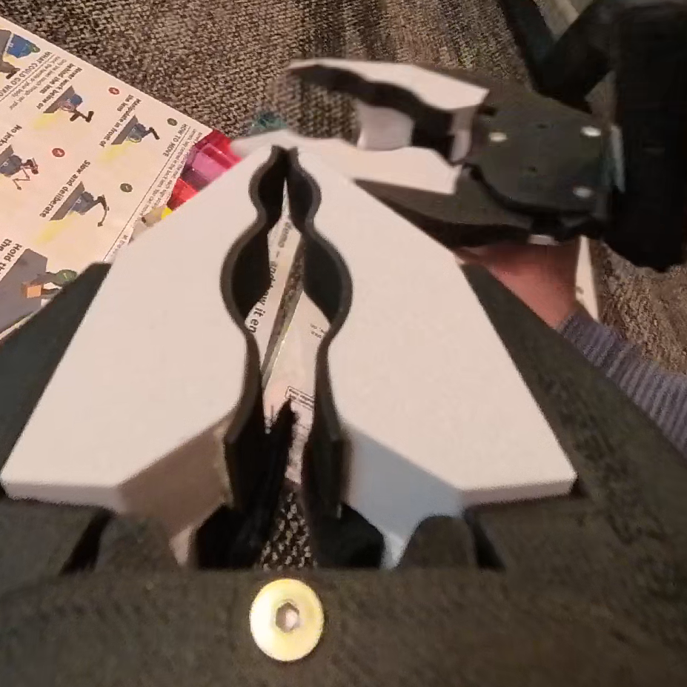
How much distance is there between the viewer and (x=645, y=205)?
0.767 feet

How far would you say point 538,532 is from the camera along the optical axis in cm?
6.8

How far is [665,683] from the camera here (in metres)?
0.056

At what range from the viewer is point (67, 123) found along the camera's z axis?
15.61 inches

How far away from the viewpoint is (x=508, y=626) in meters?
0.058

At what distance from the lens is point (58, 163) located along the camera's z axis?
1.241ft

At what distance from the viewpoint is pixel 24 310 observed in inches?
12.80

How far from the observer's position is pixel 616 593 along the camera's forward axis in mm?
65

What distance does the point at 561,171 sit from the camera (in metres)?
0.242
